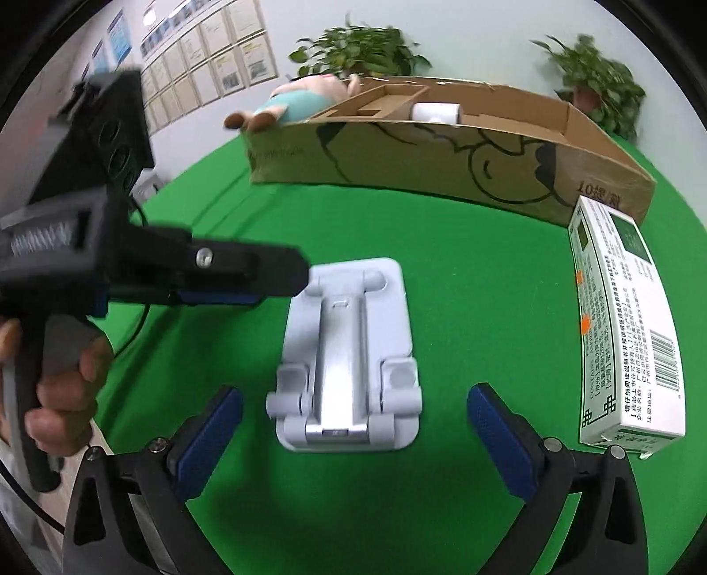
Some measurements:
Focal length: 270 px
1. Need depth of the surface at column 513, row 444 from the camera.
69mm.
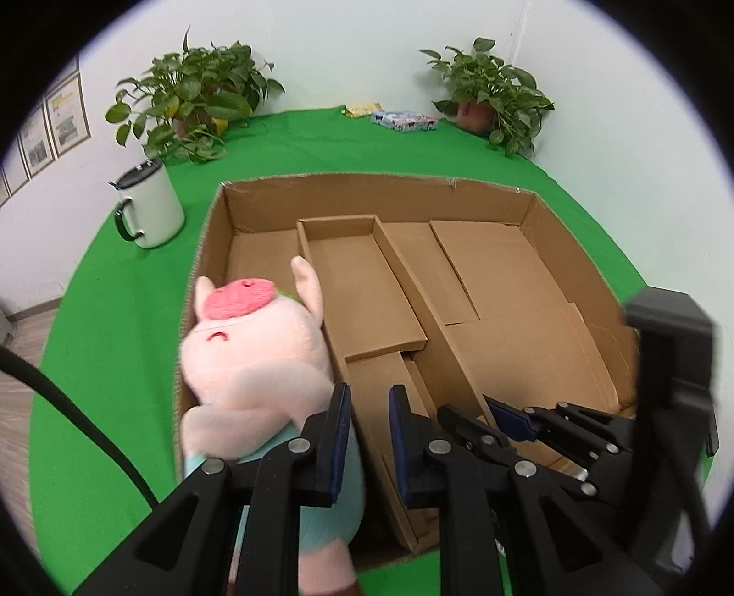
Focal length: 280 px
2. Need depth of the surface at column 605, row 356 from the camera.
257mm.
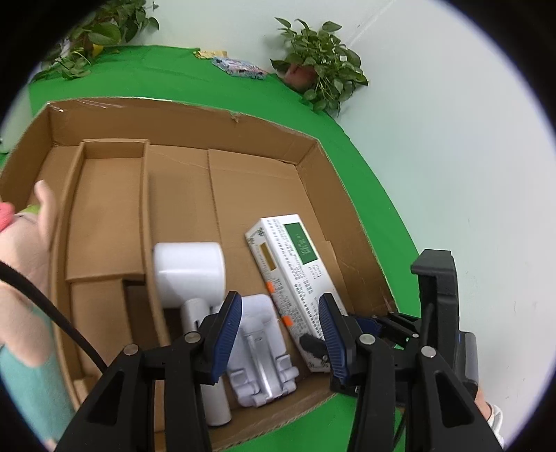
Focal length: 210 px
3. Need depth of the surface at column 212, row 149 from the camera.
290mm.
